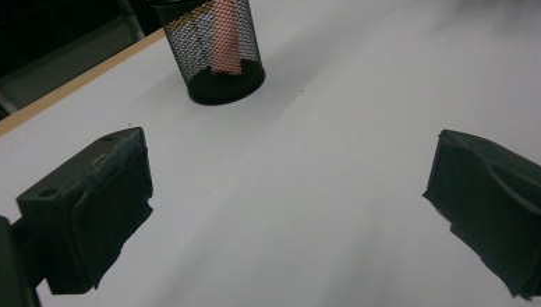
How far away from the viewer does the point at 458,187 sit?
2.97 inches

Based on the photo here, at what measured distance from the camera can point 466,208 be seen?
7.4 centimetres

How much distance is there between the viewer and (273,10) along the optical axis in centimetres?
47.7

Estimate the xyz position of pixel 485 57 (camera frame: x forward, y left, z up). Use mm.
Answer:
(276, -197, 87)

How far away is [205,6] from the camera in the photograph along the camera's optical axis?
0.782ft

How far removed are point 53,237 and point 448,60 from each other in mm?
323

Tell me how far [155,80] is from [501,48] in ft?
1.20

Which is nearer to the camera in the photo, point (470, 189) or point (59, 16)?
point (470, 189)

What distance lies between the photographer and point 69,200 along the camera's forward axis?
0.207 ft

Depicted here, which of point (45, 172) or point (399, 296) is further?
point (45, 172)

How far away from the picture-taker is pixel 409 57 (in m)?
0.30

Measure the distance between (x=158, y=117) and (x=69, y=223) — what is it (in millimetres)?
251

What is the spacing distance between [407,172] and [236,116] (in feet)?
0.49

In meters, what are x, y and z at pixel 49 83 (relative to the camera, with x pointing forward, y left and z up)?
(1.506, 1.116, 0.356)

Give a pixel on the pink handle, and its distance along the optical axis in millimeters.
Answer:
[225,38], 263 millimeters

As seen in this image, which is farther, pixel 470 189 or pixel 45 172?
pixel 45 172

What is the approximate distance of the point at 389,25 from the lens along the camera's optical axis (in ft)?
1.19

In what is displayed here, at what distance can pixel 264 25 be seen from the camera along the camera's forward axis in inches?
16.96
